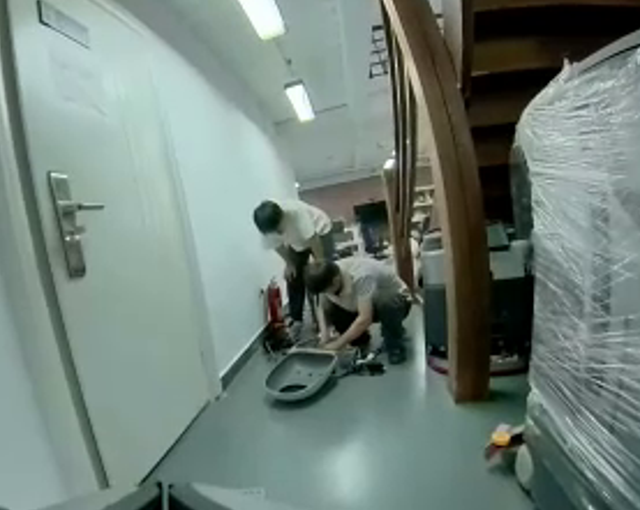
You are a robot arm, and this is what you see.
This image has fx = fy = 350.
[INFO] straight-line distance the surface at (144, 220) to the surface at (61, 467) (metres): 1.1
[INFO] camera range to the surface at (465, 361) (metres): 1.6
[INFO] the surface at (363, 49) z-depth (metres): 3.9
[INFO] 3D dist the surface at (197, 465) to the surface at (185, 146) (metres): 1.8
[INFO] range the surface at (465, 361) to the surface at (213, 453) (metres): 1.2
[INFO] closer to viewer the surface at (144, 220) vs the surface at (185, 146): surface at (144, 220)
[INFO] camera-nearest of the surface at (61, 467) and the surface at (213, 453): surface at (61, 467)
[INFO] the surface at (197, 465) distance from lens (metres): 1.2
